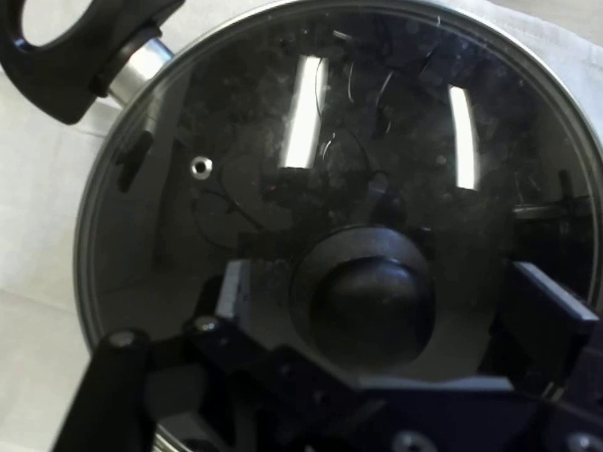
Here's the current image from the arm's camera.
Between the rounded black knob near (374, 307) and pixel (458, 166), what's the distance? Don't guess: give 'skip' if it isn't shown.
approximately 75 millimetres
